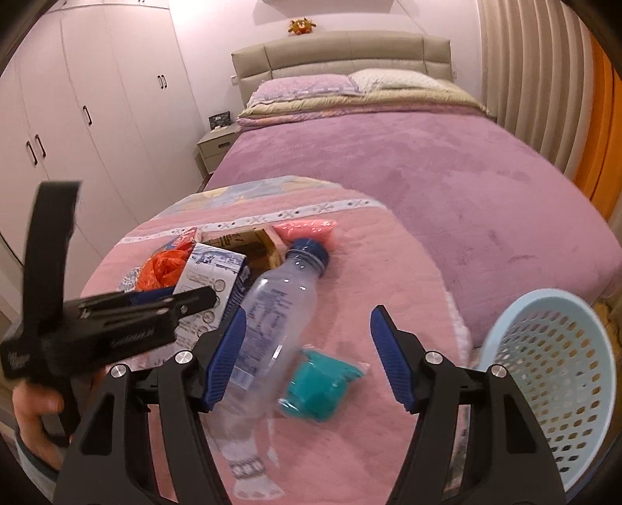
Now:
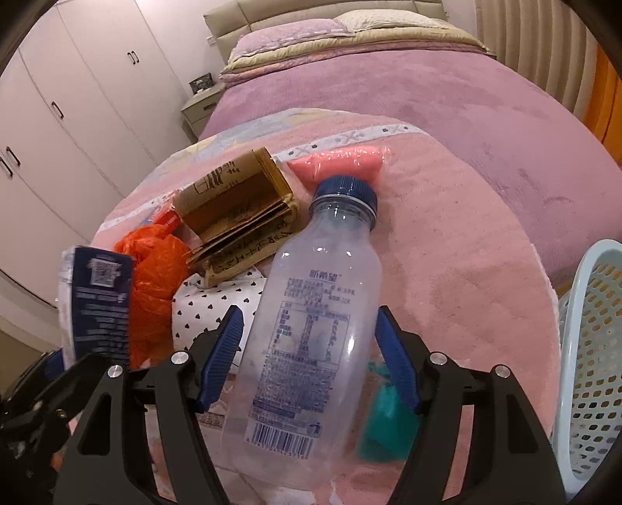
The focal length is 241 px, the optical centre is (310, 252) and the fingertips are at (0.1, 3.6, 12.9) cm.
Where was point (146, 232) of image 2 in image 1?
[174, 253]
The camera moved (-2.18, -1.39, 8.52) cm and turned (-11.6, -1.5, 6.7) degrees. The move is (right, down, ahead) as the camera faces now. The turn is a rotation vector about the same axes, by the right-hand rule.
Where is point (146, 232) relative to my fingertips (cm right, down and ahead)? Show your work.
Same point in image 1: (174, 253)
Lens distortion: too large to triangulate
Depth ≈ 14.6 cm
Right of the camera ≈ -12.1 cm
Down from the camera ≈ -1.5 cm
Offset = (right, down, depth) - fingertips = (-12.1, -1.5, 14.6) - (0.1, 3.6, 12.9) = (-12.2, -5.1, 1.7) cm
Between the fingers? no
